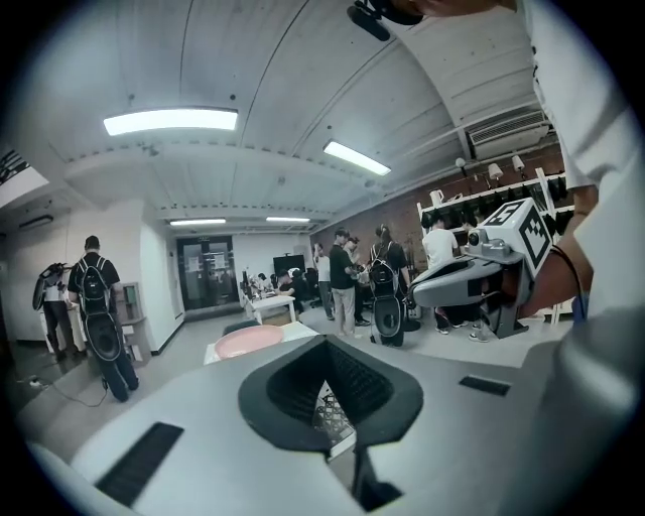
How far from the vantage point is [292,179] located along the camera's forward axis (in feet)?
8.850

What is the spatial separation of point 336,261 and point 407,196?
2.414 meters

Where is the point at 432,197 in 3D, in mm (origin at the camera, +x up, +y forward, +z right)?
(1077, 2112, 1838)

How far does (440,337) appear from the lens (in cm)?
165.6

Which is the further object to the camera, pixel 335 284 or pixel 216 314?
pixel 216 314

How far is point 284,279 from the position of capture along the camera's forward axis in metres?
2.758

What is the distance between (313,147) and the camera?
6.251 ft

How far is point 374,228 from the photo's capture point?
378.8 cm

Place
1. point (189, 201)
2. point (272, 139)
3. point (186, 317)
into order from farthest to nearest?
point (186, 317) → point (189, 201) → point (272, 139)

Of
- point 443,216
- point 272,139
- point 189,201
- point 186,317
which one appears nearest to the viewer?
point 272,139

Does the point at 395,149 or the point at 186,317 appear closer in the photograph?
the point at 395,149

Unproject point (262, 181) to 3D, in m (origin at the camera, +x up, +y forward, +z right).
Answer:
(1.489, 2.550, -1.134)

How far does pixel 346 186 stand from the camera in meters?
3.276

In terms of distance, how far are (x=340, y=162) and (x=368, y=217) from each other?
1880 millimetres

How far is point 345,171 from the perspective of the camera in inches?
104.05

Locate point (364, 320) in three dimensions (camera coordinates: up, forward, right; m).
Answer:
(-1.161, 2.772, 0.797)

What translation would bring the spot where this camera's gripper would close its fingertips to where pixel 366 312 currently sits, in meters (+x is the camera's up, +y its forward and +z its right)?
(-1.097, 3.089, 0.949)

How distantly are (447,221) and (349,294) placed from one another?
1.967 meters

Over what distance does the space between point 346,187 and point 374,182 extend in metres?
0.954

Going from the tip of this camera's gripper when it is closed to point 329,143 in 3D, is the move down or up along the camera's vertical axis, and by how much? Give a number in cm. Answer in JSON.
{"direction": "up", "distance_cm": 136.9}

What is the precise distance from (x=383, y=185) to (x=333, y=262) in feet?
8.282

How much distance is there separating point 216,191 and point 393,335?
380.5 centimetres

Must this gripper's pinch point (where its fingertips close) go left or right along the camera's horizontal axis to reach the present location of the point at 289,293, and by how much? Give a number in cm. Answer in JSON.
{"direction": "left", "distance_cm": 56.3}

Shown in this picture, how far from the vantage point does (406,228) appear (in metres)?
3.095

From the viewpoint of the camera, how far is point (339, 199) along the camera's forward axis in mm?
3930

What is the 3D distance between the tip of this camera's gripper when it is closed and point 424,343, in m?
2.312

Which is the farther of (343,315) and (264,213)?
(264,213)
